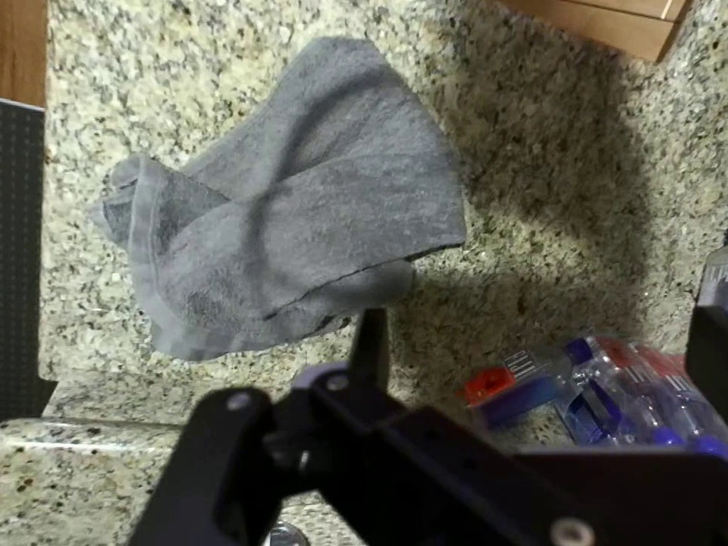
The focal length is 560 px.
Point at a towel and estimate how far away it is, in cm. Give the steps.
Location: (351, 200)
Opposite edges: (139, 305), (435, 119)
Size in pixels = sqrt((435 - 139)^2 + (305 - 119)^2) = 350 px
Real size: about 30.8 cm
Depth = focal length * real size / size in pixels = 560 * 30.8 / 350 = 49.3 cm
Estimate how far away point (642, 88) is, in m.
0.589
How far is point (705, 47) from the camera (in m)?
0.582
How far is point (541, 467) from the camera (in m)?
0.096
